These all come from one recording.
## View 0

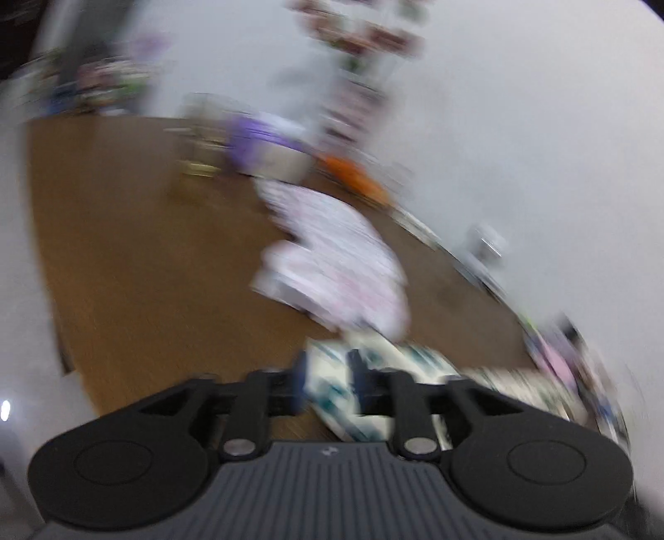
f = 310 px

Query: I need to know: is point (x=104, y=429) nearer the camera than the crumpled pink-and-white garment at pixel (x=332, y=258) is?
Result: Yep.
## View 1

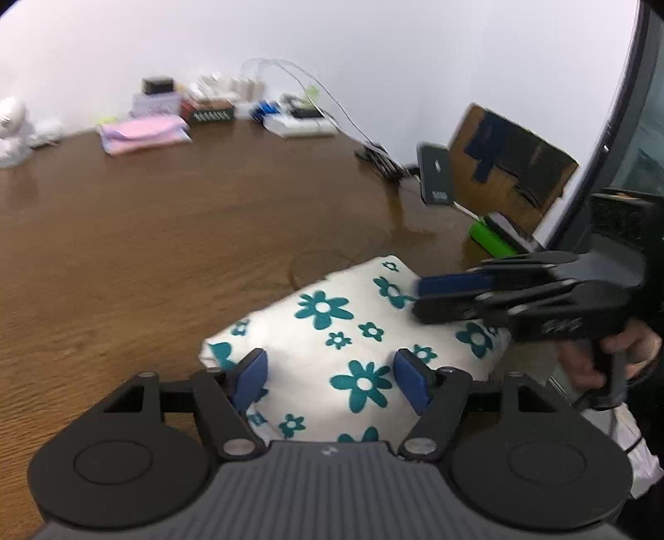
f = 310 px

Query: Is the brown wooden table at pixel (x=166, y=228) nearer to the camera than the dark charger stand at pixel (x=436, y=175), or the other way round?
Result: The brown wooden table.
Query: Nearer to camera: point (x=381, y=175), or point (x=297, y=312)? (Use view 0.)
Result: Point (x=297, y=312).
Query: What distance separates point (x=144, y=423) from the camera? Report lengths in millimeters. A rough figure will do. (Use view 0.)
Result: 60 mm.
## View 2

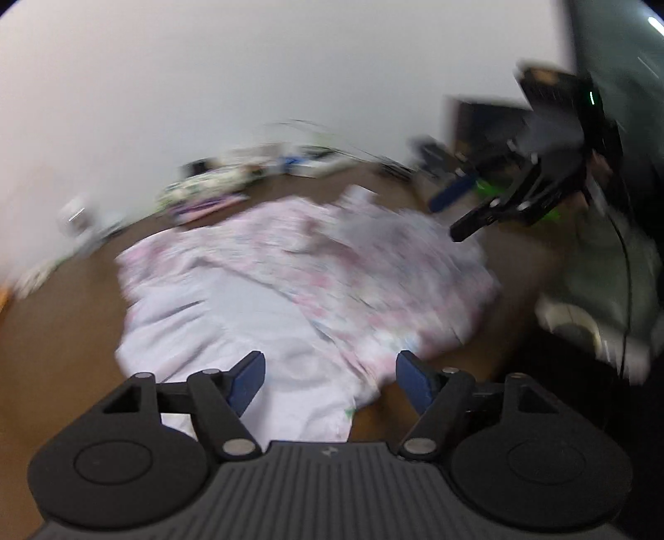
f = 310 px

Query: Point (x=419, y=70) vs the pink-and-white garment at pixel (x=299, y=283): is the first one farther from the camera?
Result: Yep.
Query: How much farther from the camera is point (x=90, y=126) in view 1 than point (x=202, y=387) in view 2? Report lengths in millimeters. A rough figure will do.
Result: 352 mm.
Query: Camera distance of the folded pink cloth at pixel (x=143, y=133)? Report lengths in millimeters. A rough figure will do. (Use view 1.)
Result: 384 mm.
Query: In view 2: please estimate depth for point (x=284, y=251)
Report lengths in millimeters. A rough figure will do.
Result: 383 mm.
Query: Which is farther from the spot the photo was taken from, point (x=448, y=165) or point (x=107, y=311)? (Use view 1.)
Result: Point (x=448, y=165).
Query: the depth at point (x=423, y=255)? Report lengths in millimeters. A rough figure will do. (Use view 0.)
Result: 629 mm.
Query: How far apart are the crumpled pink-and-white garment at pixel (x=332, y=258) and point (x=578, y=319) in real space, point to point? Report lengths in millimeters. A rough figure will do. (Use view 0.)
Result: 709 mm.
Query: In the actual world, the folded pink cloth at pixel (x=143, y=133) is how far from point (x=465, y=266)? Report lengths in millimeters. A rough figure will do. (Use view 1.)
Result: 507 mm.
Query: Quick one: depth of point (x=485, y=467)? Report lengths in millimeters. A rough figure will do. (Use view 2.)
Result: 48 mm.
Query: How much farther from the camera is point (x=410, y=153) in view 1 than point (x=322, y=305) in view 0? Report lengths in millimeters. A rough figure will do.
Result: 783 mm.
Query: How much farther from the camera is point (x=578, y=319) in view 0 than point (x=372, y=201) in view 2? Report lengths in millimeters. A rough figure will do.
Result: 105 mm.
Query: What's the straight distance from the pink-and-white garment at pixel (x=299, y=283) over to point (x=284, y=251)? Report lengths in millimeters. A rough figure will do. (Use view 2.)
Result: 72 mm.
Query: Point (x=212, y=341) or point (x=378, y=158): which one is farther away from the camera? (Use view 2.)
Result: Point (x=378, y=158).
